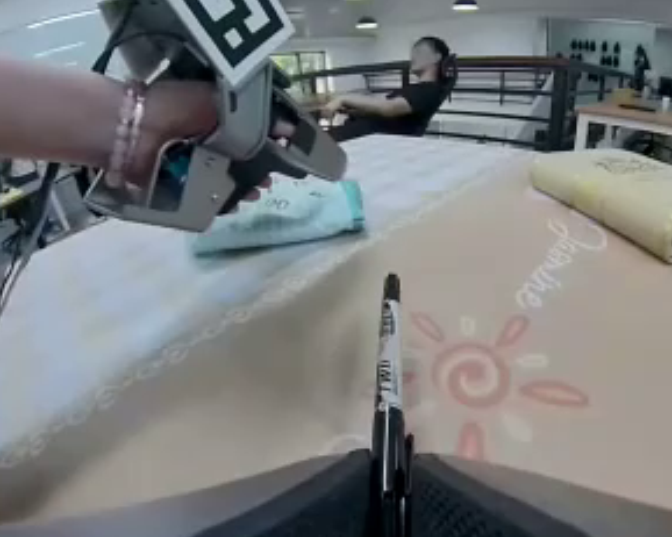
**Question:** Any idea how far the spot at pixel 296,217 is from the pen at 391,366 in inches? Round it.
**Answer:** 9 inches

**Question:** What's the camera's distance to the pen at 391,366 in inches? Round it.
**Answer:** 5 inches

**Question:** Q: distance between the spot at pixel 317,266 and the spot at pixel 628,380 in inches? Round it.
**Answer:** 9 inches

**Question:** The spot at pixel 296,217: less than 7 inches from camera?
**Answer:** nope

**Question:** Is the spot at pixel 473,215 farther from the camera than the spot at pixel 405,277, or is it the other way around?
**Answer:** the spot at pixel 473,215

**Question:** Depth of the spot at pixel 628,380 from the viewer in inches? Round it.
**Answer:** 6 inches

